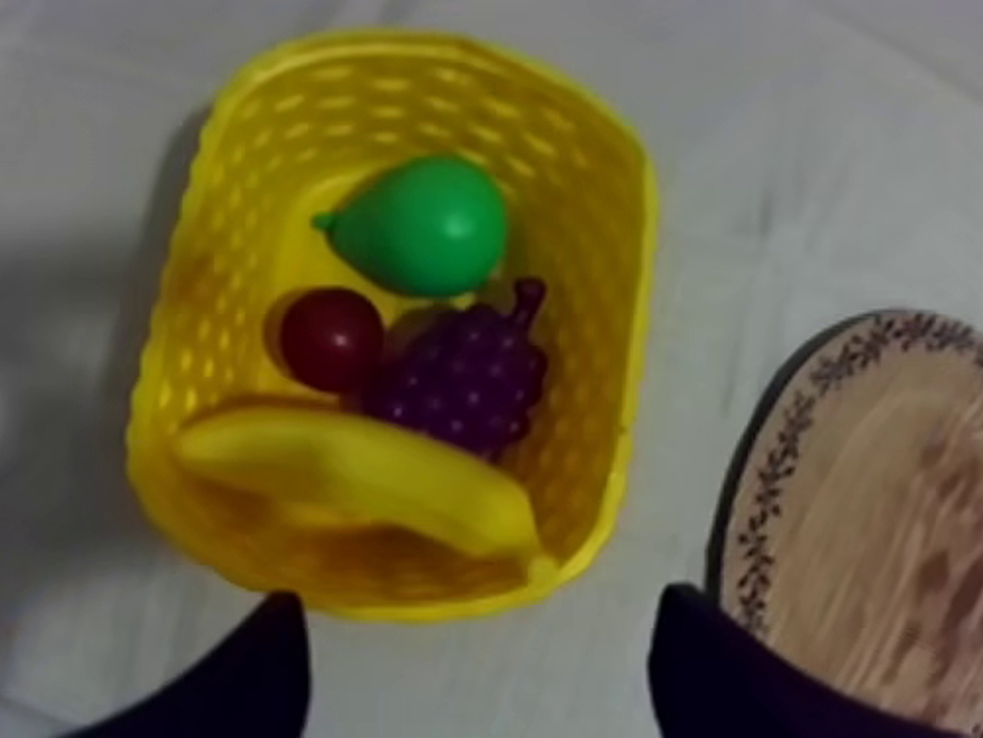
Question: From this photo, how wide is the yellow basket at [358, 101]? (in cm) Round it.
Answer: 18 cm.

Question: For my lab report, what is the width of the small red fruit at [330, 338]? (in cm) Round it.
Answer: 5 cm.

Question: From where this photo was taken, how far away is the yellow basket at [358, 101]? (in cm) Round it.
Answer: 31 cm.

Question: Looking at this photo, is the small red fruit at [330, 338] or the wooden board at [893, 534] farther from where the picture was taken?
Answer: The wooden board.

